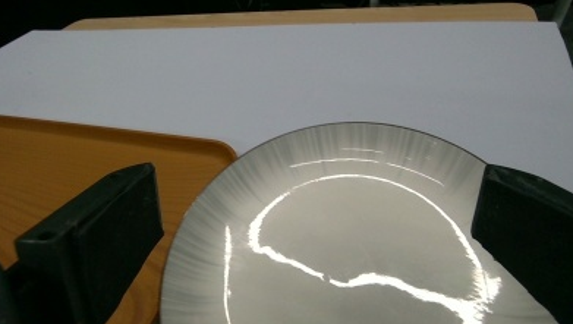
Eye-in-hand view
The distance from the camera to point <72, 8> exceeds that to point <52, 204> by 858 mm.
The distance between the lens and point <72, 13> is 1104 mm.
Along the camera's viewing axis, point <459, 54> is 294 mm out.
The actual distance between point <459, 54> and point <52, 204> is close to 372 mm.
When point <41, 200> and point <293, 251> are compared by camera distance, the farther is point <41, 200>.
